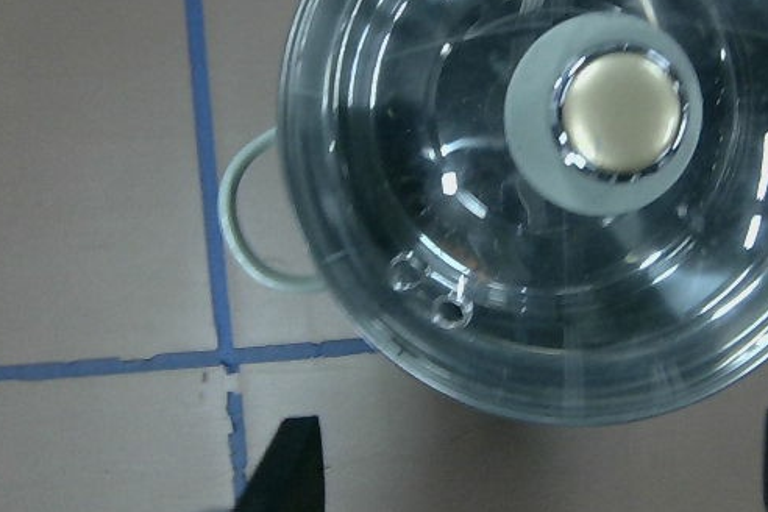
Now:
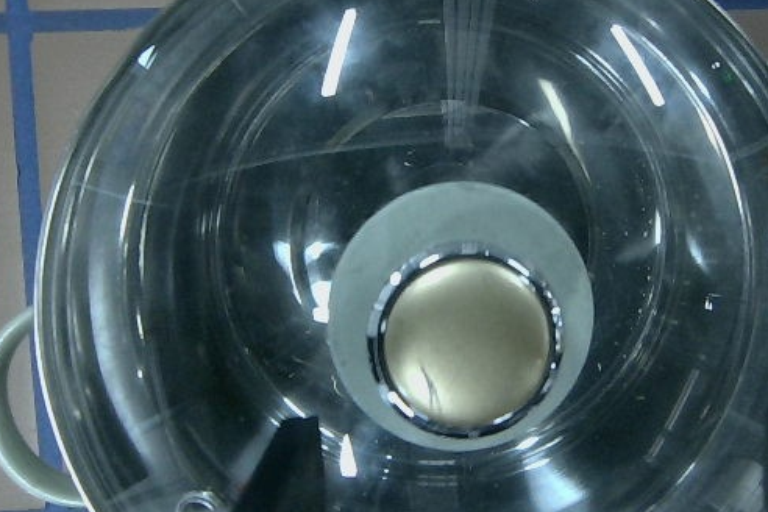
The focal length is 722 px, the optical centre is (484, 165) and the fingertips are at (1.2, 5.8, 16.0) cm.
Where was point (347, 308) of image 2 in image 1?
[523, 106]
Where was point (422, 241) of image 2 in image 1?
[580, 45]
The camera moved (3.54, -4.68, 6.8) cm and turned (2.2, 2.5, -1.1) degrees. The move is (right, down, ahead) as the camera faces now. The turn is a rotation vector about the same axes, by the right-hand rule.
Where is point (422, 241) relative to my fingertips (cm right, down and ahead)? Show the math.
Same point in image 1: (580, 45)
Lens distortion: small
Without the rotation = (580, 45) rotated by (-2.2, -2.5, 1.1) degrees = (550, 75)
Parallax in y = 75 - 241 = -166 px
Pixels from centre = 75 - 165 = -90 px
Depth = (focal length · move down - pixels from centre · move ahead) / parallax = (722 · (-4.68) - (-90) · 6.8) / (-166) = (-3378.96 - (-612)) / (-166) = -2766.96 / (-166) = 16.7 cm
Right of the camera = (x - centre x) · depth / focal length = (422 - 484) · 16.7 / 722 = -1.4 cm
Down from the camera = (y - centre y) · depth / focal length = (241 - 165) · 16.7 / 722 = 1.8 cm
From the fingertips = (right, down, depth) - fingertips = (-1.4, 1.8, 16.7) - (1.2, 5.8, 16.0) = (-2.6, -4.0, 0.7) cm
Would the fingertips close on that exact spot? no
